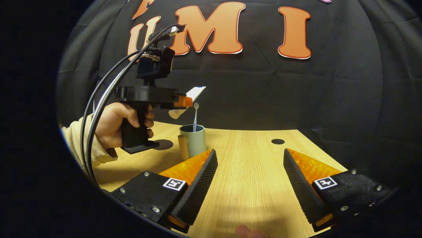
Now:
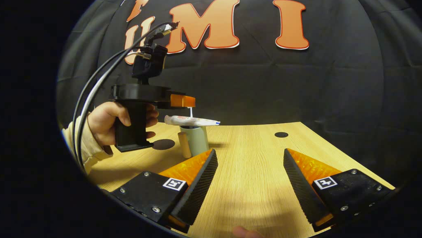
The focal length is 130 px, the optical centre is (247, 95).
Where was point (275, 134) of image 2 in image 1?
[272, 140]
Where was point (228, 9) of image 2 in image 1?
[233, 14]
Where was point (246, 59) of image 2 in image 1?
[248, 66]
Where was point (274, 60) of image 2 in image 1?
[276, 68]
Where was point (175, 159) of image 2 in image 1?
[174, 160]
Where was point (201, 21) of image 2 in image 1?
[206, 25]
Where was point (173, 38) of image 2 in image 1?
[177, 40]
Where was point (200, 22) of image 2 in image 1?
[205, 25]
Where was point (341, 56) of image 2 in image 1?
[342, 67]
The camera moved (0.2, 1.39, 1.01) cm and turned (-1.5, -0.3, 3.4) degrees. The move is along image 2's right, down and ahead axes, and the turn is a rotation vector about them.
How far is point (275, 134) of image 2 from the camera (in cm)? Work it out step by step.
In image 1: (272, 140)
Lens distortion: too large to triangulate
Estimated depth: about 47.6 cm
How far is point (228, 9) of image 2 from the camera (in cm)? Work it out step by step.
In image 1: (233, 14)
Lens distortion: too large to triangulate
Estimated depth: about 44.7 cm
